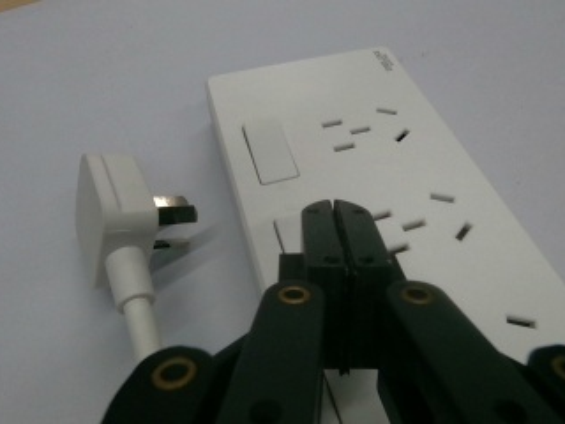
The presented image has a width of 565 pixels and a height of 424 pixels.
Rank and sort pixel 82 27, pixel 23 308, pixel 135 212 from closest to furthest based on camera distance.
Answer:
pixel 135 212
pixel 23 308
pixel 82 27

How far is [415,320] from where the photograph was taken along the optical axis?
0.210 ft

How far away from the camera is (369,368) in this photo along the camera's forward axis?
0.260 feet

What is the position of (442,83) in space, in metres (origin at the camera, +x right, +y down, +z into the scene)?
(0.083, -0.067, 0.196)

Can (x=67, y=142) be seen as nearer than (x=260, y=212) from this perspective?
No

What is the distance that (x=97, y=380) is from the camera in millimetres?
120

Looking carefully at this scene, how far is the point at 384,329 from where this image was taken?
0.241ft

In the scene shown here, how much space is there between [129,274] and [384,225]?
0.254 ft

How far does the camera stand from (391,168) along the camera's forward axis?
0.439ft

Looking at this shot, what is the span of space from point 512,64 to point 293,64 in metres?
0.128

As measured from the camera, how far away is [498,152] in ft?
0.557

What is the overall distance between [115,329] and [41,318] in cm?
2.6

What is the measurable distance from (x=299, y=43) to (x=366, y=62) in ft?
0.212

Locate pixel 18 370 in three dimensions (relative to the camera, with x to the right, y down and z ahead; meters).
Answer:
(-0.083, 0.050, 0.122)

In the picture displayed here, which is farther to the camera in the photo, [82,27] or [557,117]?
[82,27]

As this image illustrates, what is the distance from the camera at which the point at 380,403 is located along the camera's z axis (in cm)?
7.6

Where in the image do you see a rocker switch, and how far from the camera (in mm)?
[269,152], 138 mm

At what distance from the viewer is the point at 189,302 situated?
13.3 cm
